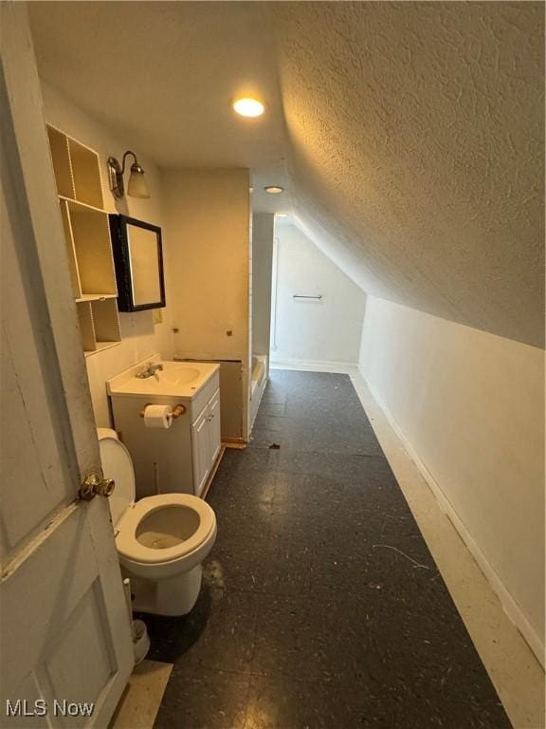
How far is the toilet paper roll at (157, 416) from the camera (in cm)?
154.8
